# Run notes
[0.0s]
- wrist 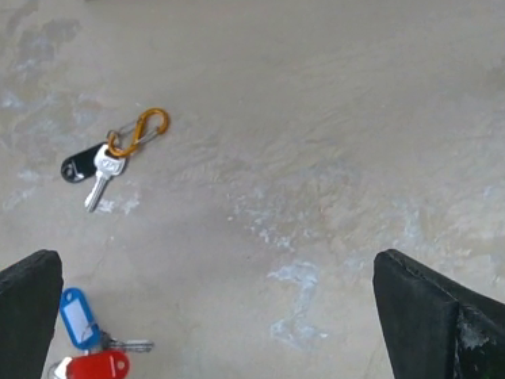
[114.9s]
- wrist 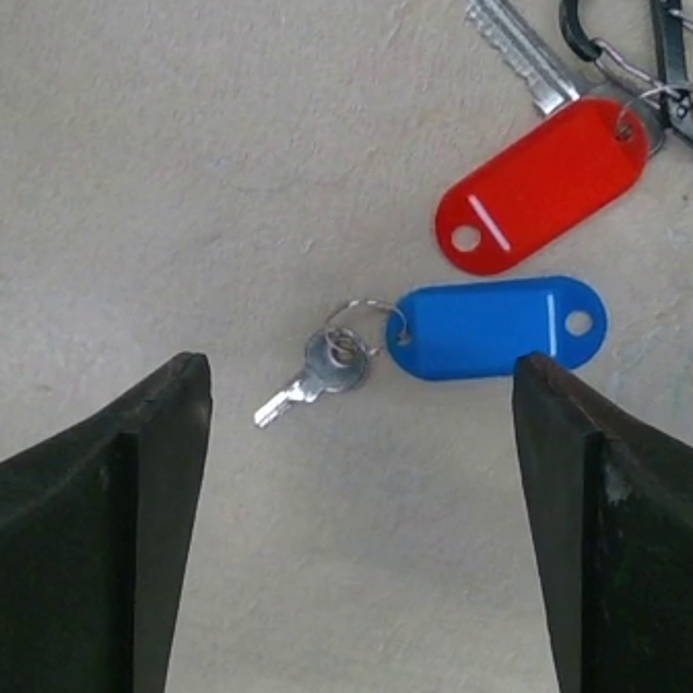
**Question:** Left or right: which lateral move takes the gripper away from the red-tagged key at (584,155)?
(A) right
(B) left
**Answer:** B

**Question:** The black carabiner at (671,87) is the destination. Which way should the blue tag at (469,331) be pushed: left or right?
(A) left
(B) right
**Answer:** B

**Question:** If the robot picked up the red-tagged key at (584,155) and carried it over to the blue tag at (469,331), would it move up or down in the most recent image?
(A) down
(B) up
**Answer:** A

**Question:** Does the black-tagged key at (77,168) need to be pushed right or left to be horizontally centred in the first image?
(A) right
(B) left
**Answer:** A

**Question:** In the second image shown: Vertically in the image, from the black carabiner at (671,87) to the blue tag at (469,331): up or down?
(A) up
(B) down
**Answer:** B

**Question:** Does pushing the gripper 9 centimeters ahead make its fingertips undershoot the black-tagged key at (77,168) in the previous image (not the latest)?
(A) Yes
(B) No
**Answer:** A

